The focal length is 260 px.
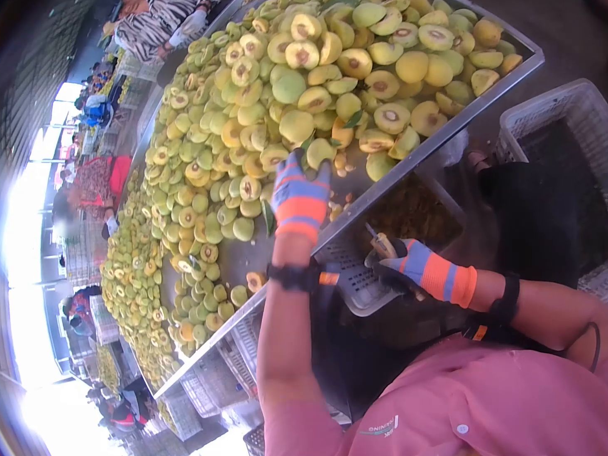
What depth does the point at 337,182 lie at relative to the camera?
1.614 ft

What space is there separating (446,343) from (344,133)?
404mm

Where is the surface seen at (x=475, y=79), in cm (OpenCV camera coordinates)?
(25.7, -24.9, 28.8)

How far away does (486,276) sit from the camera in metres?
0.248

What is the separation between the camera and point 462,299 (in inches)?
10.47

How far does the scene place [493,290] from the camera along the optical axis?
0.237 metres

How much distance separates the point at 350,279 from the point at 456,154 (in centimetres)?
43.7

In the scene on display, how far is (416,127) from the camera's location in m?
0.370

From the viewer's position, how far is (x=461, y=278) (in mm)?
262

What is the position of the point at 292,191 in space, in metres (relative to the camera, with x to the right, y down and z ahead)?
(-0.018, -0.053, 0.369)

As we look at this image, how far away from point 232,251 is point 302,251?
0.395 meters

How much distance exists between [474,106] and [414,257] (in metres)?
0.261

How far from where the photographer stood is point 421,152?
0.351 m

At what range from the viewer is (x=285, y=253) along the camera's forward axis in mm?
352

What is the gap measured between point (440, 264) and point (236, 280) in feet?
1.757

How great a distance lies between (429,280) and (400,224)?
0.507 m

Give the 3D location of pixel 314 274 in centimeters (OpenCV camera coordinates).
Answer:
(1.4, 6.5, 35.7)

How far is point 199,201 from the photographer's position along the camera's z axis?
2.335ft
